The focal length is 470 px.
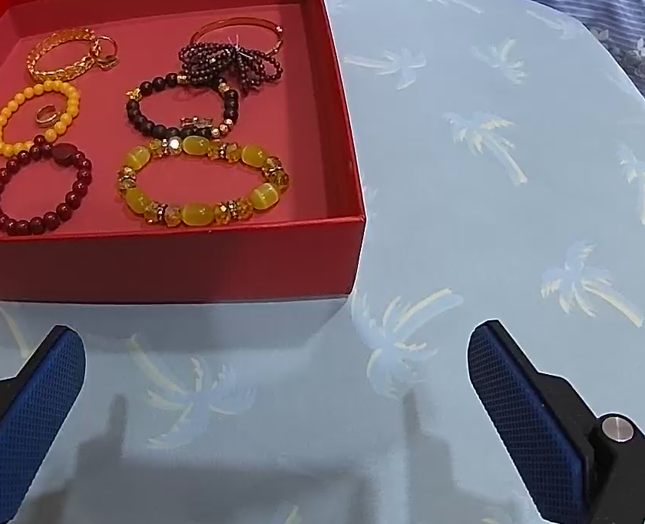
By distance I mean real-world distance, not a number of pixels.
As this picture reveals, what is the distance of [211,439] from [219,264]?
0.06 meters

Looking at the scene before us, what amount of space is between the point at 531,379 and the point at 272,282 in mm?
110

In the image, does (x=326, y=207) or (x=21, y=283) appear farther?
(x=326, y=207)

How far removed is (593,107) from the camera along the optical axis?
26.0 cm

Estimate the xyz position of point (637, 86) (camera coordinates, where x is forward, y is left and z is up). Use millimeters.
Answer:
(408, -348, 173)

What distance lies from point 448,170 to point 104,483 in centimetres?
20.4

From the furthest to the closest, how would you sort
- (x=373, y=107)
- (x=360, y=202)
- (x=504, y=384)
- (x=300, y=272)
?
1. (x=373, y=107)
2. (x=300, y=272)
3. (x=360, y=202)
4. (x=504, y=384)

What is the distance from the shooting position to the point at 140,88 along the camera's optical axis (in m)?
0.25

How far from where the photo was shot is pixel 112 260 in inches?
6.04

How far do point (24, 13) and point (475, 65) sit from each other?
33.5cm

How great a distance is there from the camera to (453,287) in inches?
7.61

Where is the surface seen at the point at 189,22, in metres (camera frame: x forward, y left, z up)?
(0.296, 0.093, 0.168)

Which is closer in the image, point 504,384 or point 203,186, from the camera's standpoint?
point 504,384

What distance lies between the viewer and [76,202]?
206 millimetres

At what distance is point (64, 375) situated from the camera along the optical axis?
0.298ft

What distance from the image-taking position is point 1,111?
238 millimetres

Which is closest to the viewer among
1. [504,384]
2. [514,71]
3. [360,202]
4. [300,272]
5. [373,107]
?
[504,384]

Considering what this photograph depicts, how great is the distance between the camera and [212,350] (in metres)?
0.18

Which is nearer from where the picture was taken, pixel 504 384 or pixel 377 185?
pixel 504 384

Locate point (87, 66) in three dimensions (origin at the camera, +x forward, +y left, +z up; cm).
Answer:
(26.6, 15.4, 12.6)

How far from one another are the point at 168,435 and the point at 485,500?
0.12m

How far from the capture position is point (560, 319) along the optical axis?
18.5 centimetres

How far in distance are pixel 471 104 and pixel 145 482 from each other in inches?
9.74
